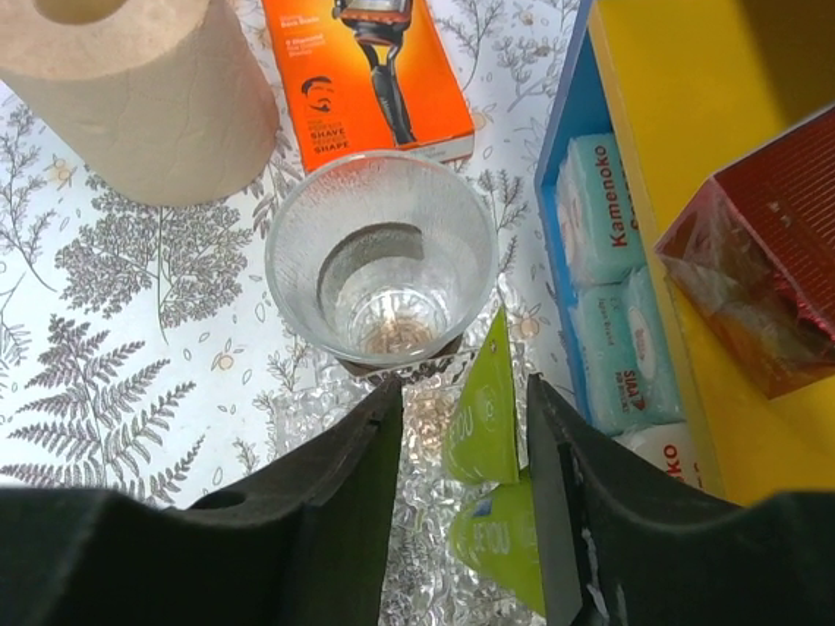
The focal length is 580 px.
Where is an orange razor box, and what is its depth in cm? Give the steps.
Location: (369, 81)
Edges: (284, 78), (438, 38)
Size in the image = √((438 - 284)² + (78 - 38)²) = 159 px
Physical size ≈ 9.8 cm
Depth = focal length × physical size / size in the image = 580 × 9.8 / 159 = 35.7 cm
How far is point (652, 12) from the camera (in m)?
0.21
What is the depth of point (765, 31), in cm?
20.8
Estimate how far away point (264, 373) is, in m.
0.30
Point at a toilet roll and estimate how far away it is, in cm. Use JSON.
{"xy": [128, 54], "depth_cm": 23.8}
